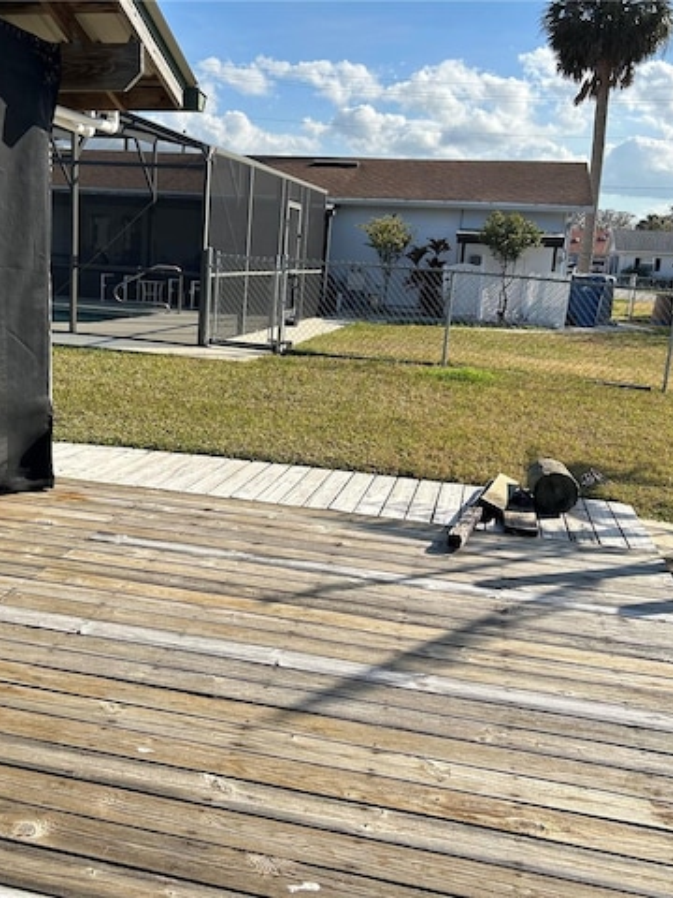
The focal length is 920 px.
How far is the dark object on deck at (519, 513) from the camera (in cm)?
494.3
